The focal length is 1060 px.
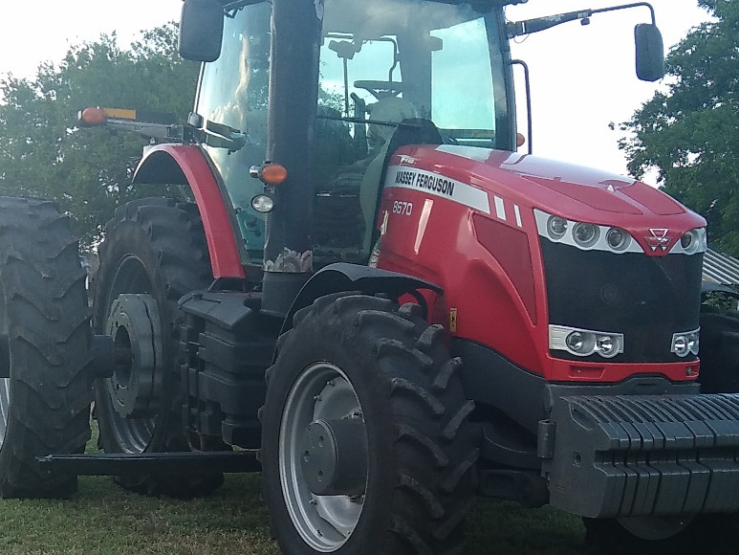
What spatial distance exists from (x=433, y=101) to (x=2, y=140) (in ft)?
104

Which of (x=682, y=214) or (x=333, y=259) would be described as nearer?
(x=682, y=214)

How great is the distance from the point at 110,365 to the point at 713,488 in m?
3.34

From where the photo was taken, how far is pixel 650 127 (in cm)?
2565

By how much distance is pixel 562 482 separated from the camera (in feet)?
12.6

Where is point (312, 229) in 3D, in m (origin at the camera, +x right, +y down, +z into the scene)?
(-0.27, -0.23, 4.93)

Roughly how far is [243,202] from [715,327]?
2.47 metres

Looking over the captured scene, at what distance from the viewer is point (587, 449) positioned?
3.72 m

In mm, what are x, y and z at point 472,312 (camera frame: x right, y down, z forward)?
(429, 145, 4402)

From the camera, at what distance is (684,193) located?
21189 millimetres

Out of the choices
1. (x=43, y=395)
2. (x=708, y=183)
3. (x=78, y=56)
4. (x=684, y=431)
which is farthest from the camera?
(x=78, y=56)

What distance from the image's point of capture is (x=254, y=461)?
5.31 meters

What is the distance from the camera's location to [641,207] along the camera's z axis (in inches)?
169

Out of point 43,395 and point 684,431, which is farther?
point 43,395

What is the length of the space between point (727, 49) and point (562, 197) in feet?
55.4

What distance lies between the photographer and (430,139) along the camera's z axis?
205 inches

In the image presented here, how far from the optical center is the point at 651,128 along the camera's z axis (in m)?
25.6

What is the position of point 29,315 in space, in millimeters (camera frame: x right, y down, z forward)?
(-1750, 194, 5439)

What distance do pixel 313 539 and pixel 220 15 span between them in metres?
2.42

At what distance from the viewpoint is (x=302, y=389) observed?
4.53 metres

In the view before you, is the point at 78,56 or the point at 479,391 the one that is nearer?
the point at 479,391

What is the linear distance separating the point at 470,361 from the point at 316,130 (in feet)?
4.79

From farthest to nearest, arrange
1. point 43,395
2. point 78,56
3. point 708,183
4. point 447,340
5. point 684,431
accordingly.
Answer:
point 78,56, point 708,183, point 43,395, point 447,340, point 684,431
